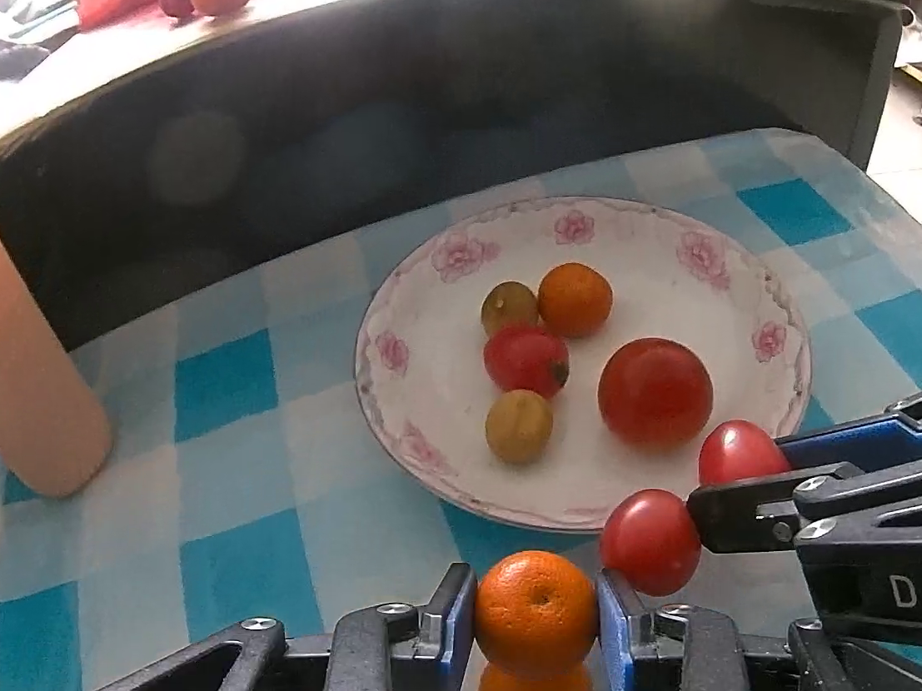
Prompt: Would `dist(the yellow-green fruit near (521,414)) > dist(the round orange fruit near (535,613))` evaluate to true, with dist measured from the camera?
a) no
b) yes
Response: b

Prompt: When a scanner sweeps this picture from top to bottom, does it reach the large tomato near (650,538) earlier than the yellow-green fruit near (521,414)?
a) no
b) yes
Response: a

Prompt: Would the yellow-green fruit near (521,414) need a longer hook than the round orange fruit near (535,613) to pull it in to the camera?
a) no
b) yes
Response: b

